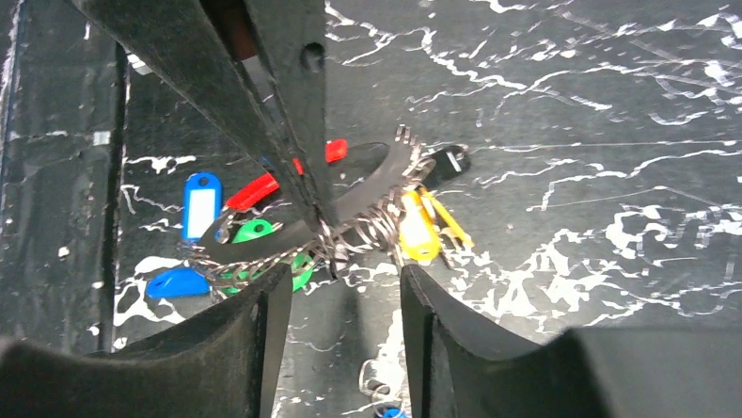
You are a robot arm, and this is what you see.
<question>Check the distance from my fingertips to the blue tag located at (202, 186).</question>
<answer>0.144 metres.</answer>
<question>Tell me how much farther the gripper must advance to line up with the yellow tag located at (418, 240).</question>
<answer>0.062 metres.</answer>
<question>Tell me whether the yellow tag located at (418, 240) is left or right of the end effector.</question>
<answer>Right.</answer>
